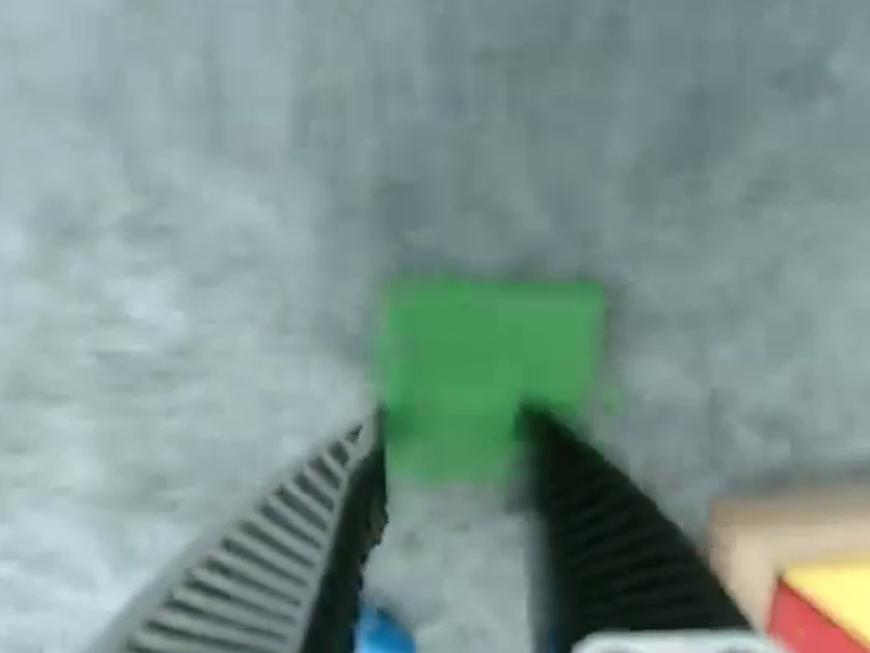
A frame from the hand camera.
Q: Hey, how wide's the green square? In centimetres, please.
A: 3.5cm
